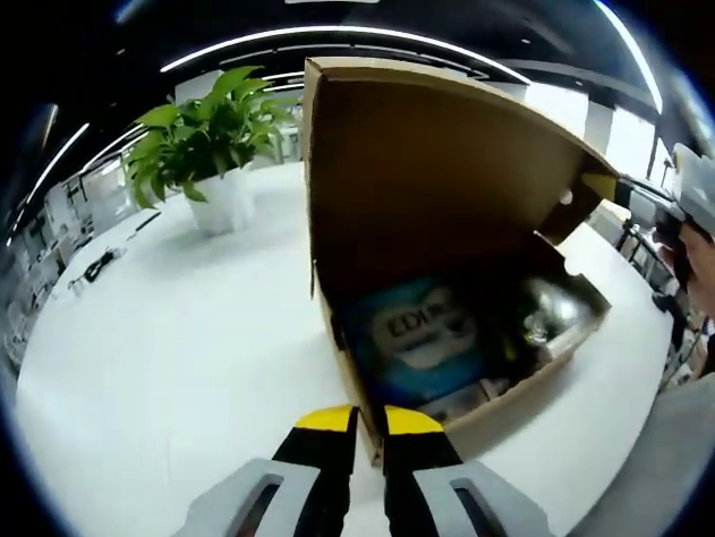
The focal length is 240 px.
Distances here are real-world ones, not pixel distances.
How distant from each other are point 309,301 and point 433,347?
160 mm

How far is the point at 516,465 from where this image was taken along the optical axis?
0.122 metres

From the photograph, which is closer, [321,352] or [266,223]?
[321,352]

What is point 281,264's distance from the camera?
0.351 meters

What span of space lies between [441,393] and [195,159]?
48.1 cm

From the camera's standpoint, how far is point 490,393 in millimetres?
158

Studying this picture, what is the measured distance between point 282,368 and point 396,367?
11.3 cm

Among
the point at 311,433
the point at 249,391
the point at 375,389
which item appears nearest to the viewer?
the point at 311,433

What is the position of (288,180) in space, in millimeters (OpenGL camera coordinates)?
(-215, 276, -692)

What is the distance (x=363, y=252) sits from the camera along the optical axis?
0.200 metres

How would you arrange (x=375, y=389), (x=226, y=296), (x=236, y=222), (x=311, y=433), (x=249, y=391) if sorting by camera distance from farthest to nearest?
(x=236, y=222)
(x=226, y=296)
(x=249, y=391)
(x=375, y=389)
(x=311, y=433)

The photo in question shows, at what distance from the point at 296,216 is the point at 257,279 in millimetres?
195

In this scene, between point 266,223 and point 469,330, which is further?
point 266,223

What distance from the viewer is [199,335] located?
0.797 ft

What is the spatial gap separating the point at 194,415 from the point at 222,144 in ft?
1.325

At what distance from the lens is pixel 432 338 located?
200mm

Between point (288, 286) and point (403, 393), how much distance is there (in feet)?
0.684

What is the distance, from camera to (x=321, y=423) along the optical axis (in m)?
0.080

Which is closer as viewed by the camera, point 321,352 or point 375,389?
point 375,389

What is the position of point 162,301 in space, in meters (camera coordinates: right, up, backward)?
(-0.313, -0.042, -0.288)

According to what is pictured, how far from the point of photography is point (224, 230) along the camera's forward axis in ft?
1.465

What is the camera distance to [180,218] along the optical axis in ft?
1.805

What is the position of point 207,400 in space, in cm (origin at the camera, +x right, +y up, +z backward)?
(-15.3, -12.6, -17.9)
